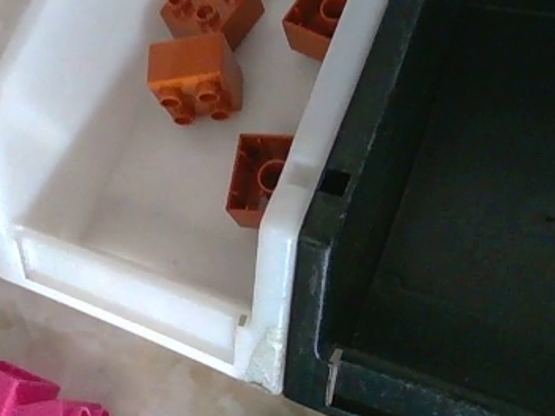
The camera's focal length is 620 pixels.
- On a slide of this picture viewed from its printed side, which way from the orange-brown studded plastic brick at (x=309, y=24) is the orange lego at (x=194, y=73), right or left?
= left
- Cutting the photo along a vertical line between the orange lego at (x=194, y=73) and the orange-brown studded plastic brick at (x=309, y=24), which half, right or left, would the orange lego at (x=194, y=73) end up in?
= left
